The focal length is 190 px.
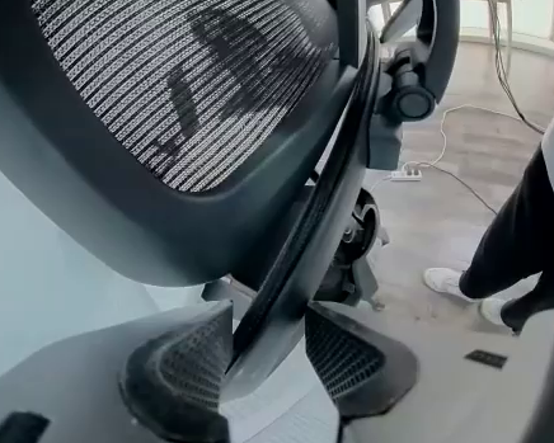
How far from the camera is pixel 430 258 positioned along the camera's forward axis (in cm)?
83.8

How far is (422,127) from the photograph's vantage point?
44.78 inches

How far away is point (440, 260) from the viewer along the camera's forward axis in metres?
0.806

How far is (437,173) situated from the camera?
0.970 metres

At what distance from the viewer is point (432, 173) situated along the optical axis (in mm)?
987

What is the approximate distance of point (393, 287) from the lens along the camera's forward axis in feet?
2.874

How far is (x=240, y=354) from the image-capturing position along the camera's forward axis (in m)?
0.101

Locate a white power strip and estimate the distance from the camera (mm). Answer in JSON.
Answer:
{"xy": [405, 174], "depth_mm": 1079}

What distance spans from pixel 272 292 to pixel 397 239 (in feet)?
3.578

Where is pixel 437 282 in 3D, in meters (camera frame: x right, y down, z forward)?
(0.764, 0.301, 0.752)

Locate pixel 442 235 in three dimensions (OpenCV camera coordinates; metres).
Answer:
(0.875, 0.087, 0.842)

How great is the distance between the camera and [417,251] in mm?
884
